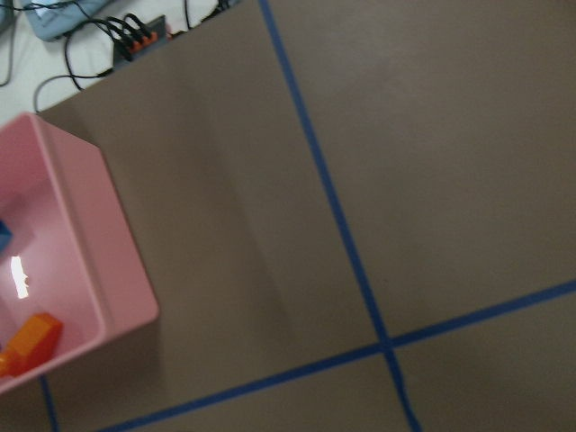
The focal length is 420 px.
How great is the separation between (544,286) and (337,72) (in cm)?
28.0

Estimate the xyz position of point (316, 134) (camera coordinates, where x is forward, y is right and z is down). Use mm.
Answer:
(430, 28, -83)

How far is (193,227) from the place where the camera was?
0.457 metres

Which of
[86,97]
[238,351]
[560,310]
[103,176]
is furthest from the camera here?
[86,97]

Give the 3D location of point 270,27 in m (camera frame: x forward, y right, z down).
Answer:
(0.454, -0.020, -0.204)

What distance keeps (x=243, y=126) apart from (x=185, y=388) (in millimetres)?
288

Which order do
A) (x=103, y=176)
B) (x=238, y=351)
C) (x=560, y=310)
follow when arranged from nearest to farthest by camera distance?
(x=560, y=310) < (x=238, y=351) < (x=103, y=176)

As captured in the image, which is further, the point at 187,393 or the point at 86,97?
the point at 86,97

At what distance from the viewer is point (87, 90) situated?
0.512m

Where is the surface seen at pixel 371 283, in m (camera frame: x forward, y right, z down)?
(0.402, 0.079, 0.066)

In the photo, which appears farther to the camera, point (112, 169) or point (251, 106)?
point (112, 169)

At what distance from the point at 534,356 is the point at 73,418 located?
48.8cm

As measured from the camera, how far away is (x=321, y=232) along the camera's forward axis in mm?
419

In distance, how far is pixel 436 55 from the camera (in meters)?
0.405

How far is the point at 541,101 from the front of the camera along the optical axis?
37.7cm

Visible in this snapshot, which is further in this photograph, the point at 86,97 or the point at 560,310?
the point at 86,97

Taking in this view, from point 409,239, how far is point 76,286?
38.0 cm

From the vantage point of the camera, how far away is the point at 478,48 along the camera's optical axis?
0.395m

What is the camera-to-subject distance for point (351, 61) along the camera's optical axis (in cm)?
42.7

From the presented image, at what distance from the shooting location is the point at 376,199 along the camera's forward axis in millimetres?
408

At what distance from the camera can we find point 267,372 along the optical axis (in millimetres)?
422

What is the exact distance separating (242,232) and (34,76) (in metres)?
0.497

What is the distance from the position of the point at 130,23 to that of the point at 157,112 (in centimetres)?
19.0
